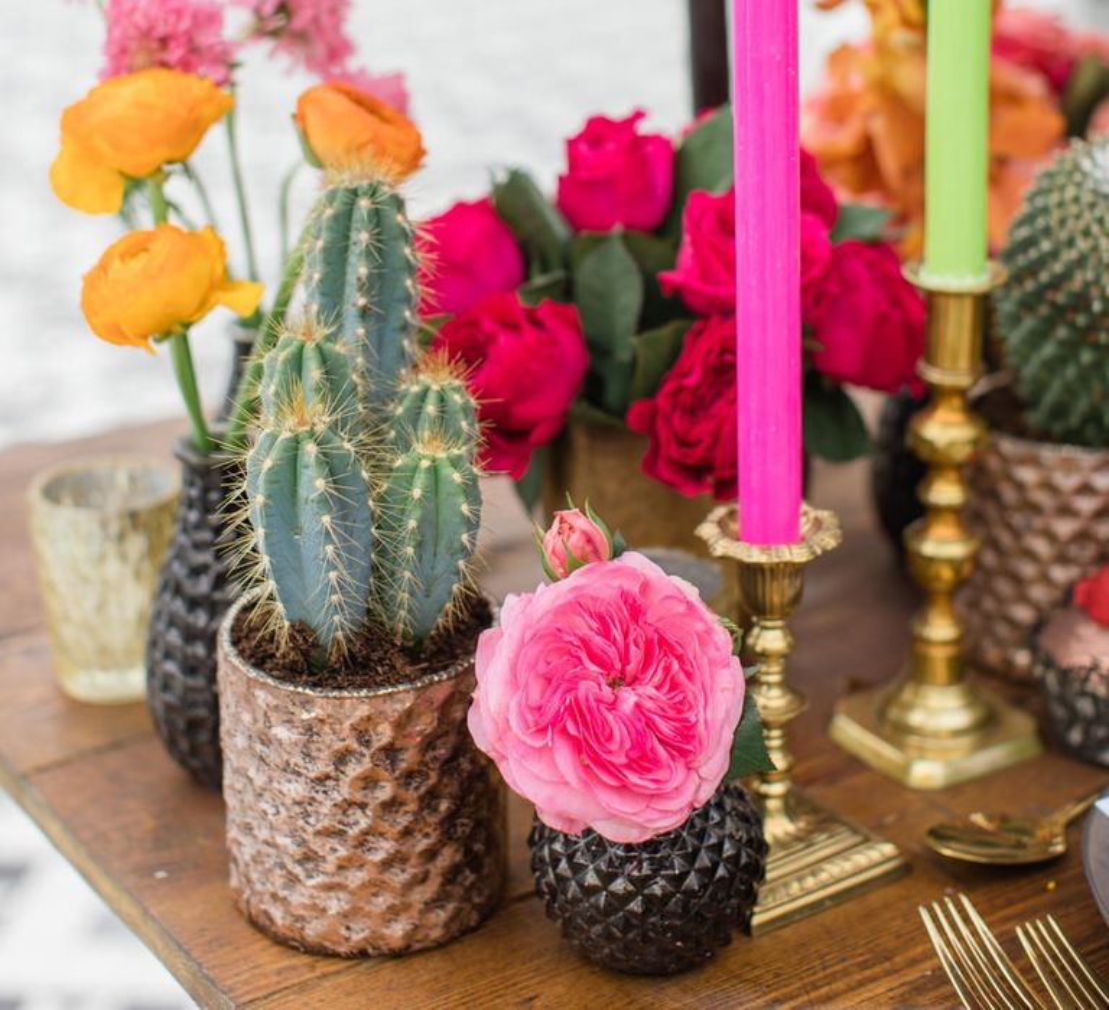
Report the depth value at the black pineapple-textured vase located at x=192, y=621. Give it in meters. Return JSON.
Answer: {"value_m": 0.914}
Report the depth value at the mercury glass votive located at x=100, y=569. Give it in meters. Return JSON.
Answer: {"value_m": 0.986}
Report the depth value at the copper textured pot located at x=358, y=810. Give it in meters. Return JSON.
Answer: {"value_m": 0.817}
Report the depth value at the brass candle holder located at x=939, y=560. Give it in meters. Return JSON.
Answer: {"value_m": 0.930}
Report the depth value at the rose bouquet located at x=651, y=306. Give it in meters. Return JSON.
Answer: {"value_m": 0.972}
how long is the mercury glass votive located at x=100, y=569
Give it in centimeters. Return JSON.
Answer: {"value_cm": 9.4}
